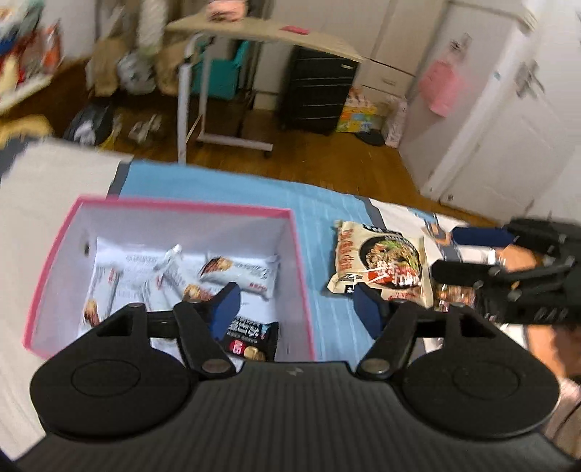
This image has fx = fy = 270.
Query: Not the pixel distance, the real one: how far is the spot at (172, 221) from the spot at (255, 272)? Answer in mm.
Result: roughly 128 mm
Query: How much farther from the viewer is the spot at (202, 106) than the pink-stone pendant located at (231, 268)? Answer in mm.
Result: There isn't a pink-stone pendant in this view.
